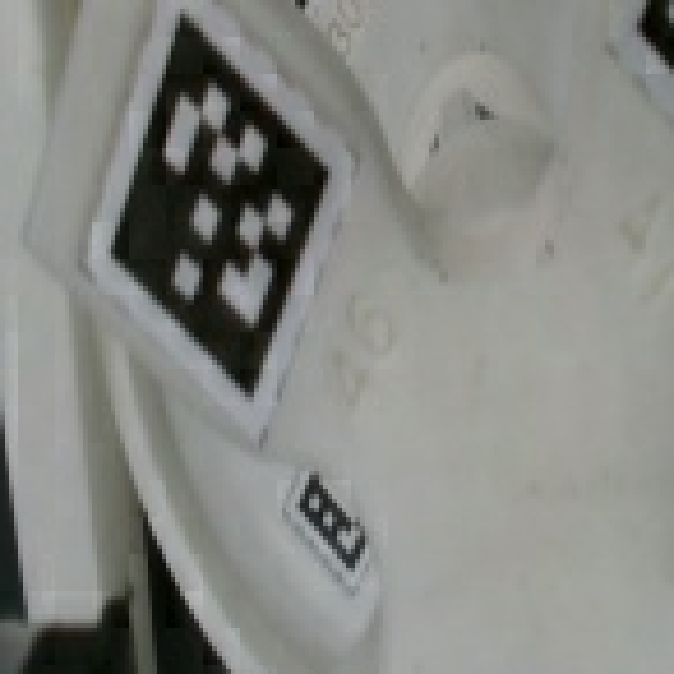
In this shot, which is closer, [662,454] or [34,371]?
[662,454]

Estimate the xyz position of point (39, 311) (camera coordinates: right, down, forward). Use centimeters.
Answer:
(-7.2, -0.4, 18.5)

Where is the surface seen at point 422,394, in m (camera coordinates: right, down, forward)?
(0.011, 0.004, 0.089)

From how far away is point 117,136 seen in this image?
3.49 inches

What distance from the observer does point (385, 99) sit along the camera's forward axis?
0.629 feet

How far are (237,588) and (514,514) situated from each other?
14.2 centimetres

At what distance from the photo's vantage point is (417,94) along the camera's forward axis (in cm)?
19.0

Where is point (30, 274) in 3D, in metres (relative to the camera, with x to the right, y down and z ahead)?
(-0.074, -0.009, 0.183)

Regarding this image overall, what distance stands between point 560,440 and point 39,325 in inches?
5.52

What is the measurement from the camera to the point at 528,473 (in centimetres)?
9.0

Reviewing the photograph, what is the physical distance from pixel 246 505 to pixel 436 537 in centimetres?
13.3

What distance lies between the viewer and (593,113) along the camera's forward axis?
0.081m

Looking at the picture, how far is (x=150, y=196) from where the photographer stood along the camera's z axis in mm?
90

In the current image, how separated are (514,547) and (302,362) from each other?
0.098 ft

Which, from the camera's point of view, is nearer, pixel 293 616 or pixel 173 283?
pixel 173 283

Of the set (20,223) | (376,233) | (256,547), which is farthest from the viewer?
(256,547)

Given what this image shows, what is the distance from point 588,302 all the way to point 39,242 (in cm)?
6.7

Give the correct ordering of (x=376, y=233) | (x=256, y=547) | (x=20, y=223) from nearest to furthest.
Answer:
1. (x=376, y=233)
2. (x=20, y=223)
3. (x=256, y=547)

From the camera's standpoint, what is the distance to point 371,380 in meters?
0.090

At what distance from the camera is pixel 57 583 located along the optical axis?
0.655 ft

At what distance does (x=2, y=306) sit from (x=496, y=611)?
0.455 ft

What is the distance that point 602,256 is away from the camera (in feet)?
0.274
